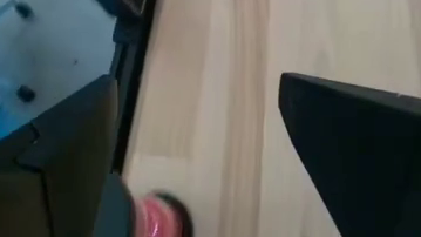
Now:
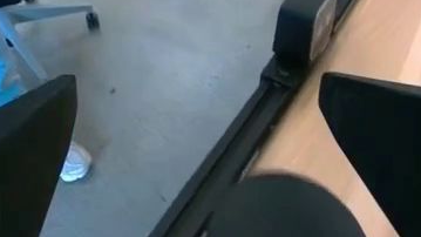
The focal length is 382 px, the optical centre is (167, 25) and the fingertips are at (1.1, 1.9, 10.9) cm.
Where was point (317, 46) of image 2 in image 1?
[138, 1]
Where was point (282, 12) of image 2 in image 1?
out of view
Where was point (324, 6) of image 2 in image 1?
out of view
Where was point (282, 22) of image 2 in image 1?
out of view
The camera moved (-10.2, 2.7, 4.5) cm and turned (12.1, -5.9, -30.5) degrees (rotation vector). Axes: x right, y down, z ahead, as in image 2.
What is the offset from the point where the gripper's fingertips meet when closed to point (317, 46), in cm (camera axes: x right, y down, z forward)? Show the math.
Same point in image 1: (138, 1)
Lens distortion: small
Without the rotation = (138, 1) rotated by (-12.1, 5.9, 30.5) degrees = (171, 77)
Parallax in x = 171 − 317 = -146 px
Pixels from centre = 171 − 167 = 4 px
Depth = (focal length × move right − pixels from centre × move ahead) / parallax = (382 × (-10.2) − 4 × 4.5) / (-146) = (-3896.4 − 18) / (-146) = -3914.4 / (-146) = 26.8 cm
Right of the camera = (x − centre x) × depth / focal length = (317 − 167) × 26.8 / 382 = 10.5 cm
Down from the camera = (y − centre y) × depth / focal length = (46 − 25) × 26.8 / 382 = 1.5 cm
From the fingertips = (right, down, depth) − fingertips = (10.5, 1.5, 26.8) − (1.1, 1.9, 10.9) = (9.4, -0.4, 15.9) cm
Between the fingers? no
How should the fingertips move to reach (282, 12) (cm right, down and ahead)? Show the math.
Same point in image 1: out of view, so can't triangulate
Depth ≈ 25.7 cm
Right of the camera = (x − centre x) × depth / focal length = (282 − 167) × 25.7 / 382 = 7.7 cm
Down from the camera = (y − centre y) × depth / focal length = (12 − 25) × 25.7 / 382 = -0.9 cm
From the fingertips = (right, down, depth) − fingertips = (7.7, -0.9, 25.7) − (1.1, 1.9, 10.9) = (6.6, -2.8, 14.8) cm
Between the fingers? no
